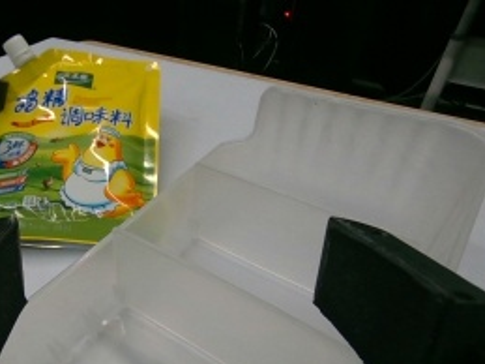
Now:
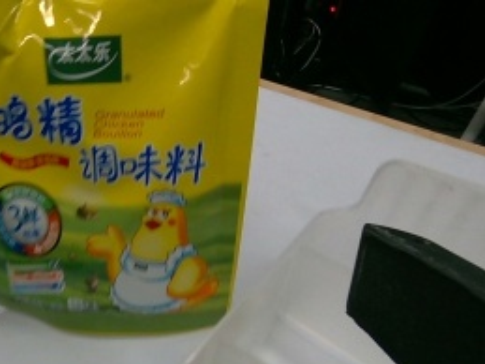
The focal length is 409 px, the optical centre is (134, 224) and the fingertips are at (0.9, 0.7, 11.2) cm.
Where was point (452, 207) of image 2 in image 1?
[320, 120]
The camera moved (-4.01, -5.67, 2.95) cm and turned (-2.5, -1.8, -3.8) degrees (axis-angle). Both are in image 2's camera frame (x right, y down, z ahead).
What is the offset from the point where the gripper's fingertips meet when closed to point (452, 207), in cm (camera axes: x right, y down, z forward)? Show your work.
In image 1: (320, 120)
Lens distortion: small
With the camera's turn undone = (320, 120) rotated by (2.5, 1.8, 3.8) degrees = (345, 112)
Shift in x = 345 - 452 = -107 px
Pixels from centre = 345 - 134 = 211 px
Depth = (focal length * move right - pixels from centre * move ahead) / shift = (409 * (-4.01) - 211 * 2.95) / (-107) = (-1640.09 - 622.45) / (-107) = -2262.54 / (-107) = 21.1 cm
Right of the camera ≈ 16.6 cm
Down from the camera ≈ -0.9 cm
Offset = (right, down, depth) - fingertips = (16.6, -0.9, 21.1) - (0.9, 0.7, 11.2) = (15.7, -1.6, 9.9) cm
Between the fingers? no
